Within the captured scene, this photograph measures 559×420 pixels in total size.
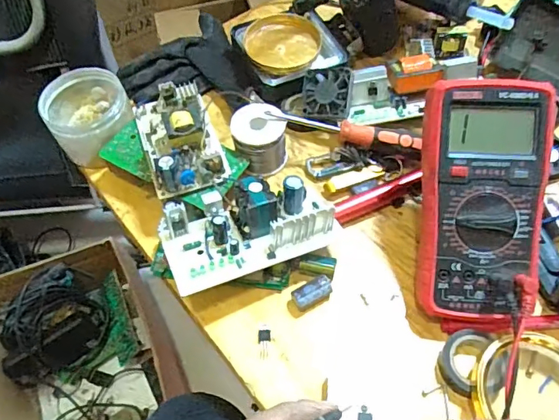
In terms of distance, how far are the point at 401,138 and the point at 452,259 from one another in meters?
0.137

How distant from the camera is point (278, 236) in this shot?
39.1cm

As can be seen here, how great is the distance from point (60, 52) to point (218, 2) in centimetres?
52.8

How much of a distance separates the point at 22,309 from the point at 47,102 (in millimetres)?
472

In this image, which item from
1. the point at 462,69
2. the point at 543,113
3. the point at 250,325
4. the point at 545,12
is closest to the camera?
the point at 543,113

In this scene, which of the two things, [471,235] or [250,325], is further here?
[250,325]

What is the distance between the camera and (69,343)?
0.855 metres

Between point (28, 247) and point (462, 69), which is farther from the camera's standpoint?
point (28, 247)

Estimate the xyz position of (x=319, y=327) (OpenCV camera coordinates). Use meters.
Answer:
(0.033, 0.099, 0.404)

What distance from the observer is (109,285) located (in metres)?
0.894

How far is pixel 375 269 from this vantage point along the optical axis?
0.425 m

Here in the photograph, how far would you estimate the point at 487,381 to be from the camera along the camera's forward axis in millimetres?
358

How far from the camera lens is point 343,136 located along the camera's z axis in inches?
18.05

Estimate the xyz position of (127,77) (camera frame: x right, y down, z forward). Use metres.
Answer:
(-0.175, -0.152, 0.554)

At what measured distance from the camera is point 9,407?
2.569ft

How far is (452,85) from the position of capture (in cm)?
36.1

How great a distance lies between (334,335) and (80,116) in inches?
13.91

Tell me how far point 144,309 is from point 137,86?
1.351 feet

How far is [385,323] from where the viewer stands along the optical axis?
403 millimetres

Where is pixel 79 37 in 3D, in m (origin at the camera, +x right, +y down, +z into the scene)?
(-0.270, -0.234, 0.653)

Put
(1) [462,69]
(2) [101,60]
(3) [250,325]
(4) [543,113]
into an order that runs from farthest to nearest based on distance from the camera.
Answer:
1. (2) [101,60]
2. (1) [462,69]
3. (3) [250,325]
4. (4) [543,113]

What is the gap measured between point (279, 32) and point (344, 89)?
0.120 meters

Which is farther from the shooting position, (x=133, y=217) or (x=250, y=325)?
(x=133, y=217)
